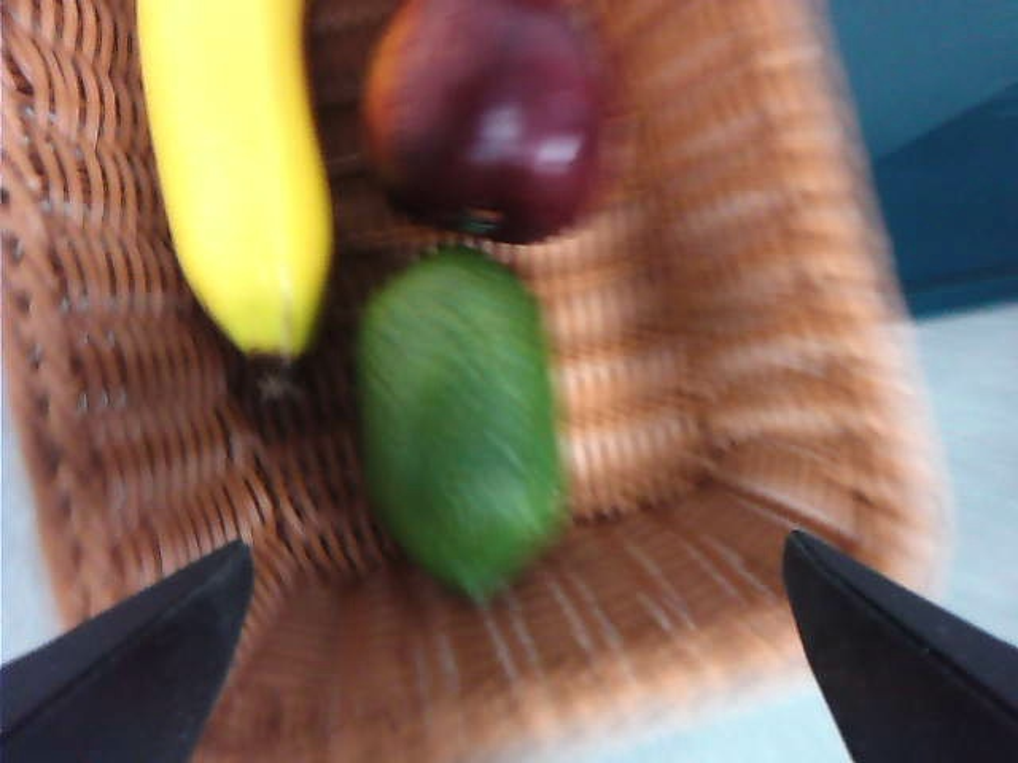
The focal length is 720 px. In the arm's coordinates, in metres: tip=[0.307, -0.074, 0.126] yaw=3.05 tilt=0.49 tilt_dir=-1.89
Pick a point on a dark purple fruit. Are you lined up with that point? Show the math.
Dark purple fruit: at (485, 112)
Where the gripper would land: (504, 534)
Offset right in the picture ≈ -0.005 m
Offset up in the picture ≈ 0.096 m
Picture right, in the arm's axes = (cos(yaw), sin(yaw)) = (cos(3.05), sin(3.05)) = (-0.996, 0.091)
Picture up, in the arm's axes = (-sin(yaw), cos(yaw)) = (-0.091, -0.996)
Move = offset right · picture right + offset up · picture up = -0.005 · (-0.996, 0.091) + 0.096 · (-0.091, -0.996) = (-0.004, -0.096) m
Target = tip + move = (0.307, -0.074) + (-0.004, -0.096) = (0.303, -0.170) m
Length of the move = √((-0.004)² + (-0.096)²) = 0.096 m
Lined up (within 0.02 m)? 0.096 ≥ 0.02, so no
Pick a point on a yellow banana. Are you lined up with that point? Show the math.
Yellow banana: at (239, 161)
Where the gripper would land: (504, 534)
Offset right in the picture ≈ -0.062 m
Offset up in the picture ≈ 0.089 m
Picture right, in the arm's axes = (cos(yaw), sin(yaw)) = (cos(3.05), sin(3.05)) = (-0.996, 0.091)
Picture up, in the arm's axes = (-sin(yaw), cos(yaw)) = (-0.091, -0.996)
Move = offset right · picture right + offset up · picture up = -0.062 · (-0.996, 0.091) + 0.089 · (-0.091, -0.996) = (0.054, -0.094) m
Target = tip + move = (0.307, -0.074) + (0.054, -0.094) = (0.361, -0.168) m
Length of the move = √(0.054² + (-0.094)²) = 0.108 m
Lined up (within 0.02 m)? 0.108 ≥ 0.02, so no
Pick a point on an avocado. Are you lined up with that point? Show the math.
Avocado: at (460, 420)
Where the gripper would land: (504, 534)
Offset right in the picture ≈ -0.010 m
Offset up in the picture ≈ 0.026 m
Picture right, in the arm's axes = (cos(yaw), sin(yaw)) = (cos(3.05), sin(3.05)) = (-0.996, 0.091)
Picture up, in the arm's axes = (-sin(yaw), cos(yaw)) = (-0.091, -0.996)
Move = offset right · picture right + offset up · picture up = -0.010 · (-0.996, 0.091) + 0.026 · (-0.091, -0.996) = (0.008, -0.027) m
Target = tip + move = (0.307, -0.074) + (0.008, -0.027) = (0.315, -0.101) m
Length of the move = √(0.008² + (-0.027)²) = 0.028 m
Lined up (within 0.02 m)? 0.028 ≥ 0.02, so no
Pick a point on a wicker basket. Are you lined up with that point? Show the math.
Wicker basket: at (716, 320)
Where the gripper would land: (504, 534)
Offset right in the picture ≈ 0.063 m
Offset up in the picture ≈ 0.056 m
Picture right, in the arm's axes = (cos(yaw), sin(yaw)) = (cos(3.05), sin(3.05)) = (-0.996, 0.091)
Picture up, in the arm's axes = (-sin(yaw), cos(yaw)) = (-0.091, -0.996)
Move = offset right · picture right + offset up · picture up = 0.063 · (-0.996, 0.091) + 0.056 · (-0.091, -0.996) = (-0.068, -0.050) m
Target = tip + move = (0.307, -0.074) + (-0.068, -0.050) = (0.239, -0.124) m
Length of the move = √((-0.068)² + (-0.050)²) = 0.084 m
Lined up (within 0.02 m)? 0.084 ≥ 0.02, so no
